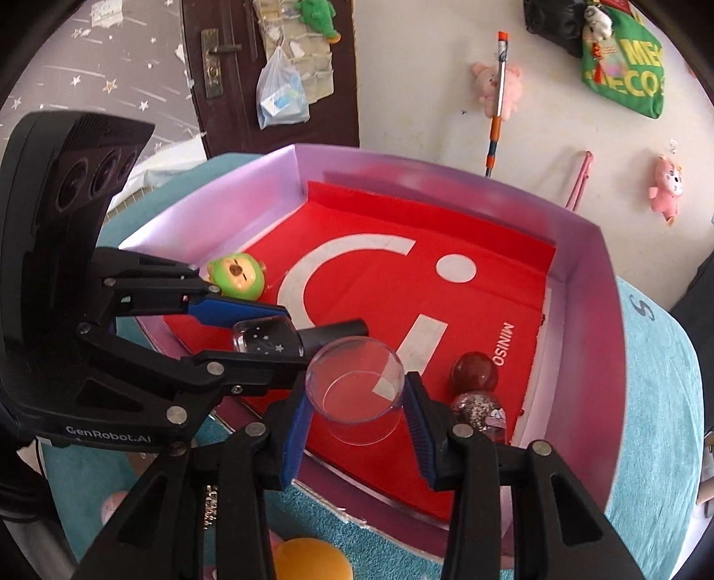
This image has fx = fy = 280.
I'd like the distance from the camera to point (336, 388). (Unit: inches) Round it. roughly 4 inches
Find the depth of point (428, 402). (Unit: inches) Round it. roughly 4 inches
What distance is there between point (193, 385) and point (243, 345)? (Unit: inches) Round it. roughly 2 inches
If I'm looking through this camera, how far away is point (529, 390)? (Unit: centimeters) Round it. roughly 14 centimeters
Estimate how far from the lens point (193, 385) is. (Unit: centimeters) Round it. roughly 8 centimeters
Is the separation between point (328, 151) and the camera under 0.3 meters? yes
